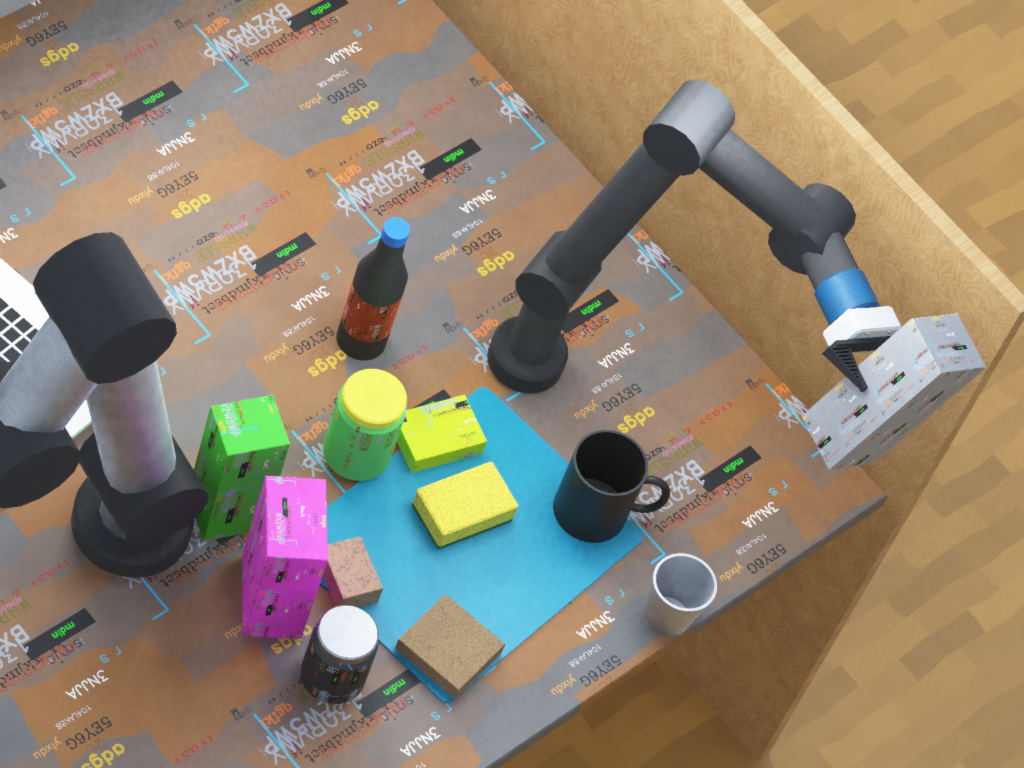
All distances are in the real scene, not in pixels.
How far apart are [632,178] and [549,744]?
120.2cm

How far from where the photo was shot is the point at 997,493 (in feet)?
17.563

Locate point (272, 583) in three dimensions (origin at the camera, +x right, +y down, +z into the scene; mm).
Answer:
(-259, 216, 4022)

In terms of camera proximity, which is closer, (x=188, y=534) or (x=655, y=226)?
(x=188, y=534)

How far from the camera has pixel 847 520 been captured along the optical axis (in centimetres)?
437.3

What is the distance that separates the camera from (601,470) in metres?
4.304

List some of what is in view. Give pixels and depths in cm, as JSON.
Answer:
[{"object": "box", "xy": [238, 463], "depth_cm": 404.6}]

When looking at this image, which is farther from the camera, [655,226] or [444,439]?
[655,226]

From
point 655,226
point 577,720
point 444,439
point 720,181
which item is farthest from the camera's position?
point 577,720

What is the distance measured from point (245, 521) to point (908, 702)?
131.5 cm

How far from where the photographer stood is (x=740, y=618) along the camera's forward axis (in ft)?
16.047

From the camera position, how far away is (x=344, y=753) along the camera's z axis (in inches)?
160.30

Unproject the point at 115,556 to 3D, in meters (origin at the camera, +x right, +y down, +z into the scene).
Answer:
(-0.438, 0.190, 4.103)

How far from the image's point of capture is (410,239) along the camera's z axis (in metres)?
4.459

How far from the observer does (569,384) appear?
14.417 feet

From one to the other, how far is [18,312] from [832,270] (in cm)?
94.0

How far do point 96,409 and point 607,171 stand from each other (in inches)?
39.18

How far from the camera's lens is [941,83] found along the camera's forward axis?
5.744m
